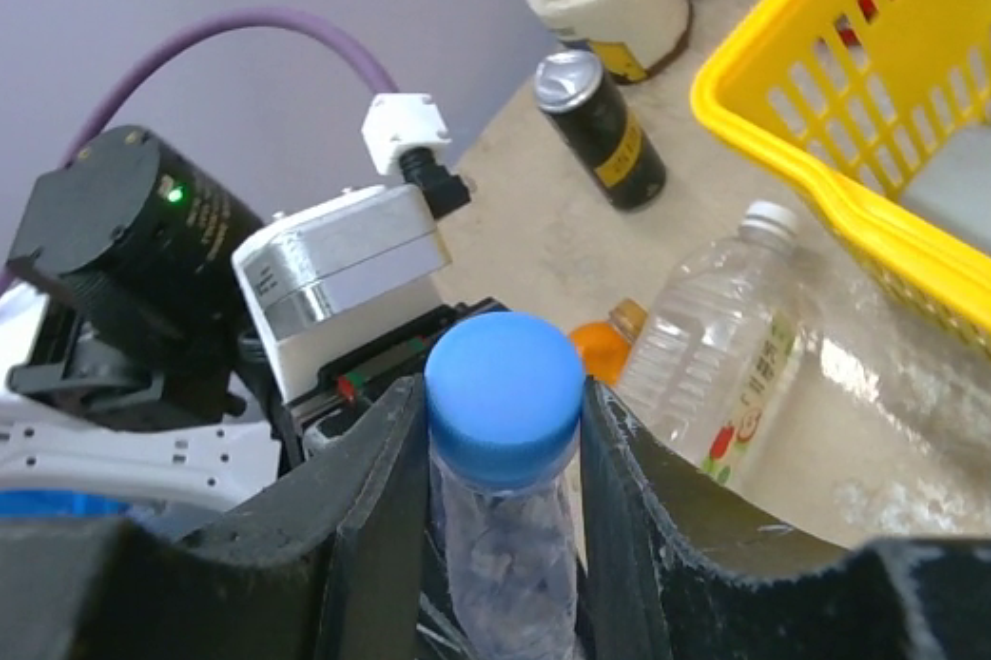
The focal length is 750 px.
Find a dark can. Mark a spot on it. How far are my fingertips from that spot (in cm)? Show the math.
Where the fingertips would meet: at (506, 390), depth ≈ 14.9 cm
Dark can: at (581, 99), depth ≈ 52.8 cm
Ahead = object depth - fingertip depth = 52.8 - 14.9 = 37.9 cm
Right of the fingertips ≈ 4.9 cm
Down from the fingertips ≈ -16.0 cm
Total distance = √(ahead² + right² + down²) = √(37.9² + 4.9² + (-16.0)²) = 41.4 cm
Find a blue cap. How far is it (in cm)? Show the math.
Pixel: (505, 373)
Edge pixels: (498, 312), (514, 487)
Size in pixels = √((514 - 498)² + (487 - 312)²) = 176 px
True size ≈ 3.3 cm
Depth = focal length × true size / size in pixels = 750 × 3.3 / 176 = 14.1 cm
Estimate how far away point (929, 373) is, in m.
0.466
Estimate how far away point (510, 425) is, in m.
0.131
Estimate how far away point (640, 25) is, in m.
0.641
